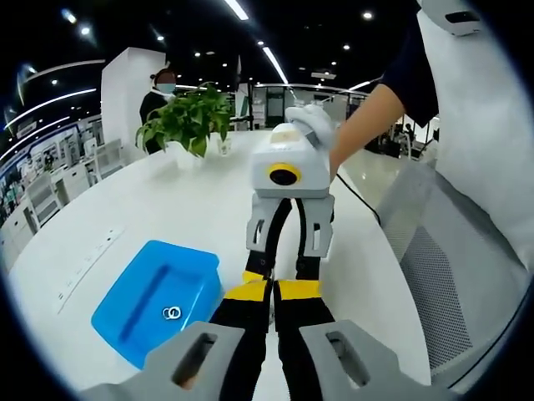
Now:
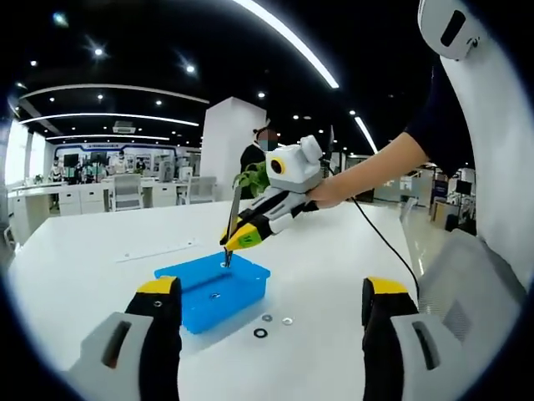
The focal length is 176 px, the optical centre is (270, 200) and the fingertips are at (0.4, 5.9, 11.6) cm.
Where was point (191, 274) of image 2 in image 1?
[132, 291]
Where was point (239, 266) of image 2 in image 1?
[174, 255]
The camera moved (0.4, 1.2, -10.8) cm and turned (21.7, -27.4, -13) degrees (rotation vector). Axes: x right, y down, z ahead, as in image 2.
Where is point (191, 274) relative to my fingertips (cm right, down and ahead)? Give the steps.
Match in image 1: (132, 291)
Lens distortion: large, but it has little effect on this depth
Without the rotation = (132, 291) rotated by (-21.7, 27.4, 13) degrees = (198, 331)
Parallax in y = 331 - 274 = 57 px
Pixels from centre = 331 - 200 = 131 px
Depth = (focal length * move down - pixels from centre * move ahead) / parallax = (176 * 1.2 - 131 * (-10.8)) / 57 = (211.2 - (-1414.8)) / 57 = 1626 / 57 = 28.5 cm
Right of the camera ~ -14.8 cm
Down from the camera ~ 13.7 cm
Offset = (right, down, depth) - fingertips = (-14.8, 13.7, 28.5) - (0.4, 5.9, 11.6) = (-15.2, 7.8, 16.9) cm
Is that point where the fingertips would close? no
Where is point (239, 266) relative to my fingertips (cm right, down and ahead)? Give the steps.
Match in image 1: (174, 255)
Lens distortion: large, but it has little effect on this depth
Without the rotation = (174, 255) rotated by (-21.7, 27.4, 13) degrees = (241, 310)
Parallax in y = 310 - 266 = 44 px
Pixels from centre = 310 - 200 = 110 px
Depth = (focal length * move down - pixels from centre * move ahead) / parallax = (176 * 1.2 - 110 * (-10.8)) / 44 = (211.2 - (-1188)) / 44 = 1399.2 / 44 = 31.8 cm
Right of the camera ~ -5.9 cm
Down from the camera ~ 12.5 cm
Offset = (right, down, depth) - fingertips = (-5.9, 12.5, 31.8) - (0.4, 5.9, 11.6) = (-6.3, 6.6, 20.2) cm
Is that point where the fingertips would close? no
